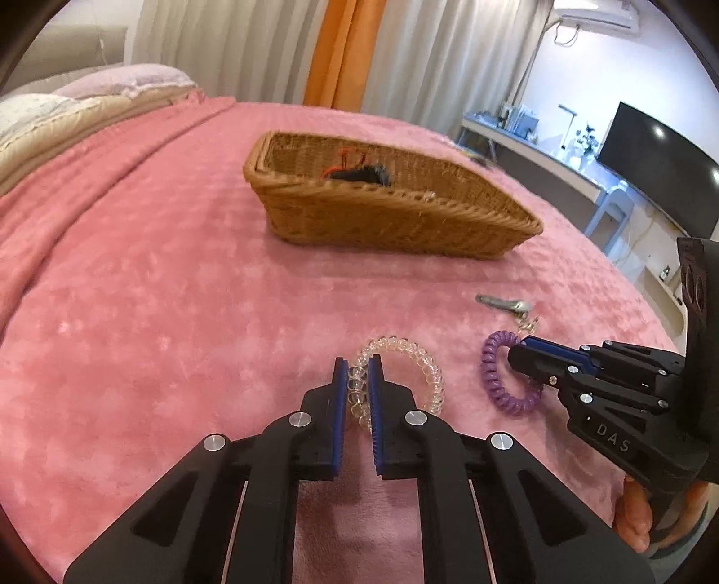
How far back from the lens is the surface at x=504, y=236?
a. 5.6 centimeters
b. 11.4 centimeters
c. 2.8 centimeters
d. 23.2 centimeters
d
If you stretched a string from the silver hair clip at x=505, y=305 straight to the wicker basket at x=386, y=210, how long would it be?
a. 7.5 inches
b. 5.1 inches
b
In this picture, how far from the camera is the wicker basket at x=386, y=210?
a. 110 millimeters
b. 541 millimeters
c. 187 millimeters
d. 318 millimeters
c
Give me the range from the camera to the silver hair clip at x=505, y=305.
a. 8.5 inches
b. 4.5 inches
a
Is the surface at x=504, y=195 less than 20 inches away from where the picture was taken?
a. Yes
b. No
a
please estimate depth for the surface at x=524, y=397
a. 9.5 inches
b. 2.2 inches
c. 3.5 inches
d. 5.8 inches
d
